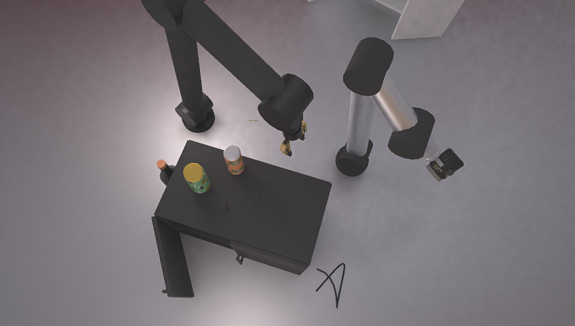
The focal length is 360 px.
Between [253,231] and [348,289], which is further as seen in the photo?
[348,289]

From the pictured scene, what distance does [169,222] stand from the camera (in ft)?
4.162

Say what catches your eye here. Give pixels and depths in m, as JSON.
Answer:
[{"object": "can", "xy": [233, 159], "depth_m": 1.080}, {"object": "jar", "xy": [196, 178], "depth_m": 1.060}]

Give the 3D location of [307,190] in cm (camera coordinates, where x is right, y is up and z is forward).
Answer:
(6.7, -9.2, 119.1)

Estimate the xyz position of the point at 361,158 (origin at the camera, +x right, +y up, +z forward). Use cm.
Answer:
(29.3, 1.8, 142.1)

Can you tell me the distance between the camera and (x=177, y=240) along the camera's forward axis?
4.466 ft

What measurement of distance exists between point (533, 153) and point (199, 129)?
1506 mm

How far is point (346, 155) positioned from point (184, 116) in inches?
27.52

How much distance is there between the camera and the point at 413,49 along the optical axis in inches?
71.05

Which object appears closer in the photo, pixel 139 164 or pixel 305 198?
pixel 305 198

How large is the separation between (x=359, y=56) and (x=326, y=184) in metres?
0.438

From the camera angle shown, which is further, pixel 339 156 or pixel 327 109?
pixel 327 109

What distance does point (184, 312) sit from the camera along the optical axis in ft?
4.371

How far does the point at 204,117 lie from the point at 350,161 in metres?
0.661

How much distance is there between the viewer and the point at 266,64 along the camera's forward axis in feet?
3.103

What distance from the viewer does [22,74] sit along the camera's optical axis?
5.502 feet

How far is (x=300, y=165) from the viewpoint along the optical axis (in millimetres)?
1559

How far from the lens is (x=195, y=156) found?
1.221 metres
